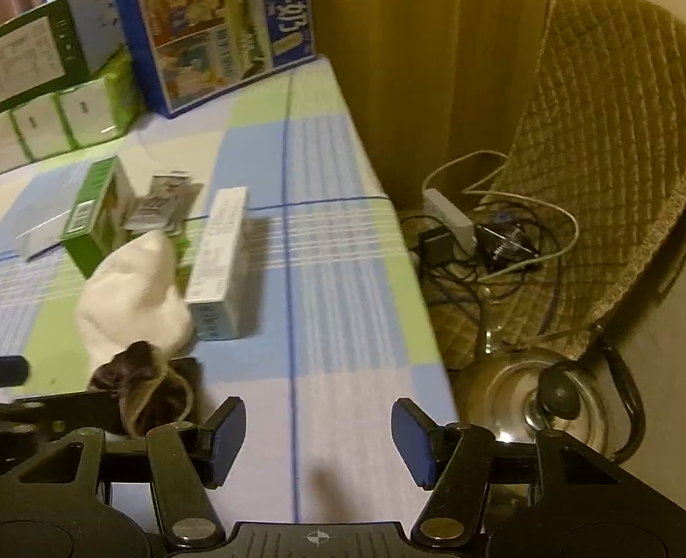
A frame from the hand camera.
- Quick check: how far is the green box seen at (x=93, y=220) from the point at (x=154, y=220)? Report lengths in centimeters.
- Straight line: 5.9 cm.
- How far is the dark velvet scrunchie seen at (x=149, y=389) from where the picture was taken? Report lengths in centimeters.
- Depth: 20.2 cm.
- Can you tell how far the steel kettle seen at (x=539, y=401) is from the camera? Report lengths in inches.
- Roughly 14.5 in.
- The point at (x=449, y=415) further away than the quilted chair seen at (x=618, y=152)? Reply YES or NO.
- NO
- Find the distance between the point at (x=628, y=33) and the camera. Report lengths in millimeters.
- Maybe 439 mm.
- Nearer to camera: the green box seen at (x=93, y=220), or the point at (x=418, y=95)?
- It's the green box seen at (x=93, y=220).
